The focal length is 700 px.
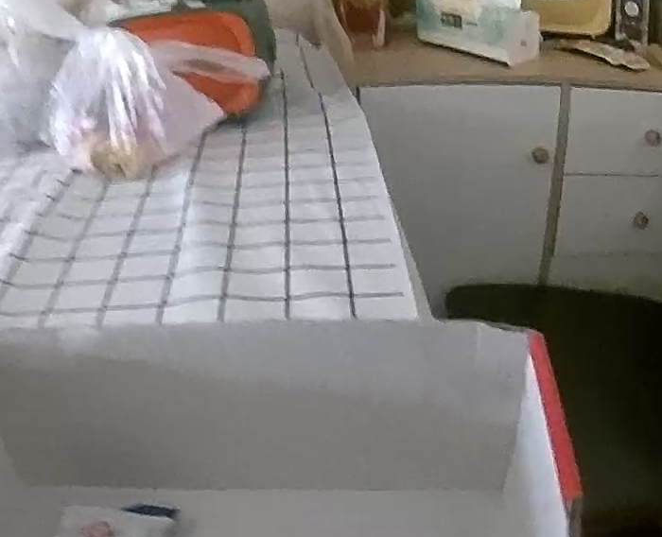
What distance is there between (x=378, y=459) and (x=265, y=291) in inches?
8.00

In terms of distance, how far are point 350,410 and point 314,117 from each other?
0.536 meters

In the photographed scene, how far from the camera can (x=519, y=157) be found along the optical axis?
3.075 feet

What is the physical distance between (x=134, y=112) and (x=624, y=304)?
0.776m

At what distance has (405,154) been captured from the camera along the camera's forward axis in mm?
924

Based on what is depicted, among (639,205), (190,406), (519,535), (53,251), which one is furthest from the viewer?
(639,205)

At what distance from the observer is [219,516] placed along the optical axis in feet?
1.117

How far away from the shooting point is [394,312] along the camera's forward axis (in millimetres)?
490

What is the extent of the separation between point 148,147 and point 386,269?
0.290m

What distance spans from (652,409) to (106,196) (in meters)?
0.710

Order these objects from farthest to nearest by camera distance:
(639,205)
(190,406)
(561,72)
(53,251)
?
(639,205)
(561,72)
(53,251)
(190,406)

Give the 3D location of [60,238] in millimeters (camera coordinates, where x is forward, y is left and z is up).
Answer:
(598, 239, 31)

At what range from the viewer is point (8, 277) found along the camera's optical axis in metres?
0.543

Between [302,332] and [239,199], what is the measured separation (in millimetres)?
354

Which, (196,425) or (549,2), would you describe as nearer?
(196,425)

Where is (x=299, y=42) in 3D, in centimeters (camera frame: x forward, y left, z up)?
(107.2, 3.7, 35.7)

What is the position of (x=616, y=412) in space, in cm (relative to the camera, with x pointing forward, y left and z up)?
(84.3, -37.3, -16.6)

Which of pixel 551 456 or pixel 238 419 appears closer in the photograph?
pixel 551 456

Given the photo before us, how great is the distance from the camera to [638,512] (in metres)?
0.729

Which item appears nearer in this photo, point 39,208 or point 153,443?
point 153,443

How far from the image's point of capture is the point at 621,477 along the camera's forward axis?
756 mm

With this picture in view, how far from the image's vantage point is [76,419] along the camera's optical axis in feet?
1.089

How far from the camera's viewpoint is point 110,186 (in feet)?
2.253
